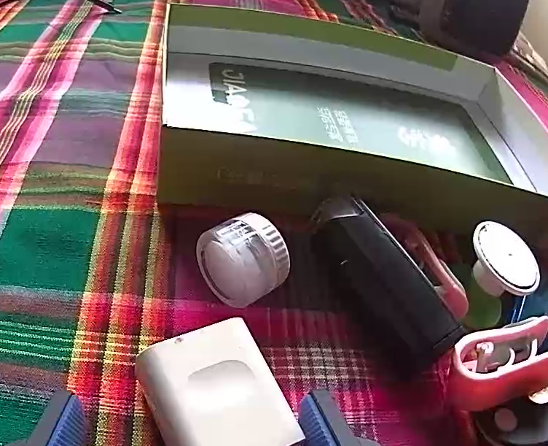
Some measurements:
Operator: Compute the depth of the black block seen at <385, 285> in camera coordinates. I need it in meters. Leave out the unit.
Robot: 0.141
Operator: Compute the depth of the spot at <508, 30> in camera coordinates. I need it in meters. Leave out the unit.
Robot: 0.410
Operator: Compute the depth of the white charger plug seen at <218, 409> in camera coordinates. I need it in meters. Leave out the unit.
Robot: 0.103
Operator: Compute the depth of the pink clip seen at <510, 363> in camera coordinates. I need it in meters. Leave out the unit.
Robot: 0.135
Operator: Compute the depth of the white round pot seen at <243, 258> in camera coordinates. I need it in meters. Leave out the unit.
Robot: 0.134
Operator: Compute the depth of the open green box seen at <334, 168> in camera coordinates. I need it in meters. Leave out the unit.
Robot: 0.166
